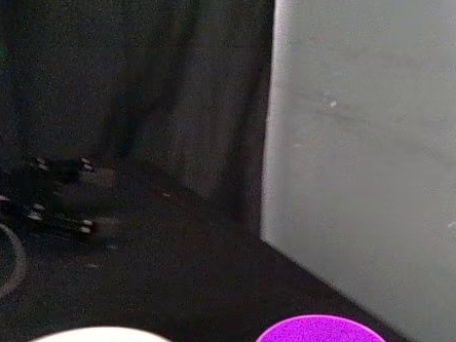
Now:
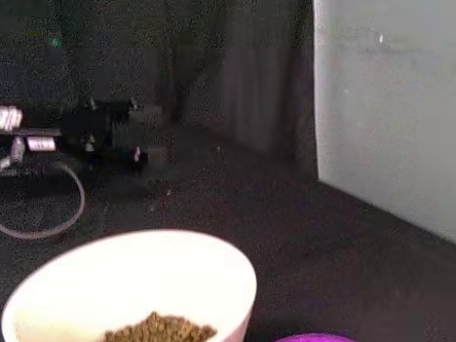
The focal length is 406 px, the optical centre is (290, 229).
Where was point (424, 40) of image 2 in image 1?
[371, 114]
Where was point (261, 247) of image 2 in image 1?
[204, 318]
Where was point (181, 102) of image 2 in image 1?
[130, 137]
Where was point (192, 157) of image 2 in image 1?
[138, 204]
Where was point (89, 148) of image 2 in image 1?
[34, 216]
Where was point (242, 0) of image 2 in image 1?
[203, 48]
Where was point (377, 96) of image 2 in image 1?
[325, 155]
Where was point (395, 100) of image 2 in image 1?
[342, 162]
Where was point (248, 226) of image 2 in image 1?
[191, 293]
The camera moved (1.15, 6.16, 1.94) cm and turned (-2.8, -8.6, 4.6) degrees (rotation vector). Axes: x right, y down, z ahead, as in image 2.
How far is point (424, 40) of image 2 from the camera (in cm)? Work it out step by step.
In image 1: (371, 114)
Lens distortion: small
Corrected for the turn = (371, 114) rotated by (2.8, 8.6, -4.6) degrees = (428, 78)
Disparity in y = 78 - 40 = 38 px
Pixels from centre = 78 - 229 = -151 px
Depth = (focal length · move down - pixels from centre · move ahead) / disparity = (406 · 6.16 - (-151) · 1.94) / 38 = (2500.96 - (-292.94)) / 38 = 2793.9 / 38 = 73.5 cm
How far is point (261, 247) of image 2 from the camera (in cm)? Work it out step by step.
In image 1: (204, 318)
Lens distortion: small
Corrected for the turn = (204, 318) rotated by (2.8, 8.6, -4.6) degrees = (273, 300)
Disparity in y = 300 - 247 = 53 px
Pixels from centre = 300 - 229 = 71 px
Depth = (focal length · move down - pixels from centre · move ahead) / disparity = (406 · 6.16 - 71 · 1.94) / 53 = (2500.96 - 137.74) / 53 = 2363.22 / 53 = 44.6 cm
